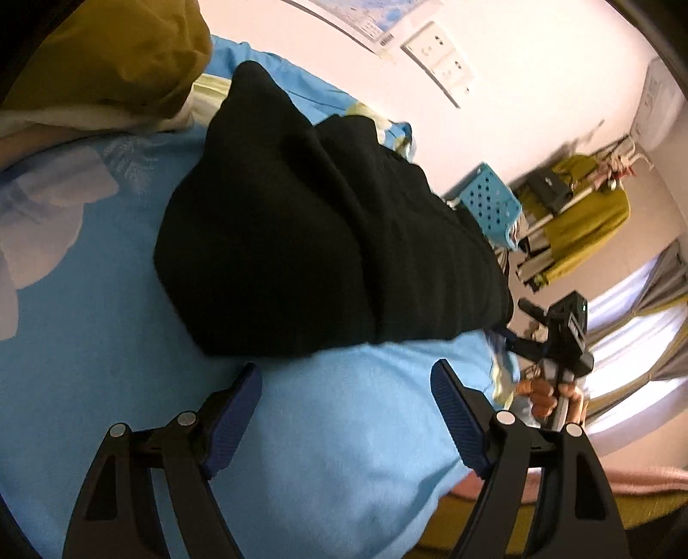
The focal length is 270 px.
* **measured depth of point (433, 263) (metres):** 0.150
* **depth to point (198, 319) (metres):** 0.093
* **point-to-point distance point (222, 333)–point (370, 418) (metres):** 0.096
